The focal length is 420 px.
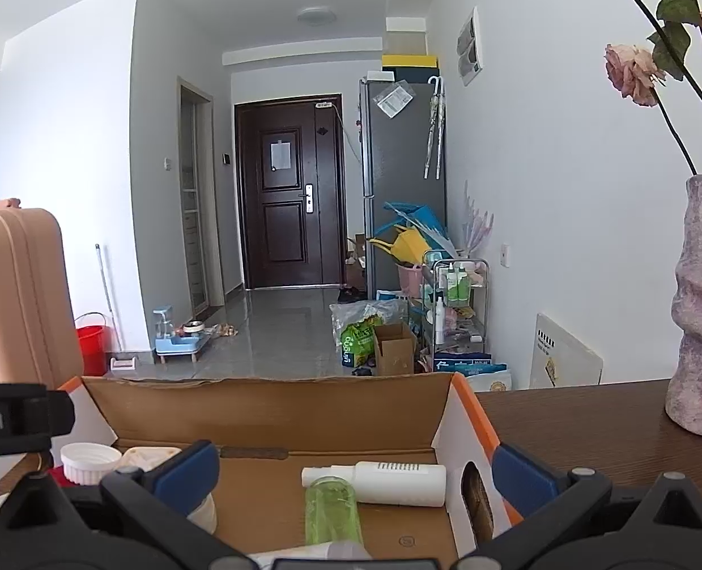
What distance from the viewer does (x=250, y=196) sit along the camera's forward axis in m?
4.46

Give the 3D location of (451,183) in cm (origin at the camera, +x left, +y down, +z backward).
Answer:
(-63.2, -65.8, -258.5)

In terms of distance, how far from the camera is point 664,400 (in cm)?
35.7

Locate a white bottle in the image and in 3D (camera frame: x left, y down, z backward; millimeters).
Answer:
(384,483), at (-21, 122, -241)

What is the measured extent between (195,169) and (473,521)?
3.95m

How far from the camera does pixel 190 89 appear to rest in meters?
3.14

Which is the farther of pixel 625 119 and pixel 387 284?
pixel 387 284

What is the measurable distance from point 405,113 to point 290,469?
272.8 centimetres

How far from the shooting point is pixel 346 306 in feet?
8.84

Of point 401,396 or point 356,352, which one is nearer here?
point 401,396

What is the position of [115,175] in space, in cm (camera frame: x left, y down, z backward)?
(146.7, -73.8, -231.0)

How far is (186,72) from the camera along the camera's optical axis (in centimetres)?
306.6

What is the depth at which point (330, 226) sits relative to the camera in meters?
4.52

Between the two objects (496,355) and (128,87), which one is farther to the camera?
(128,87)

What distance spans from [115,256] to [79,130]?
923 mm

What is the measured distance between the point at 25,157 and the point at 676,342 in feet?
11.52

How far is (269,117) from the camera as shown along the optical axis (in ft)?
14.04

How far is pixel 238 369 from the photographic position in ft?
8.21

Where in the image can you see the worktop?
(638, 458)
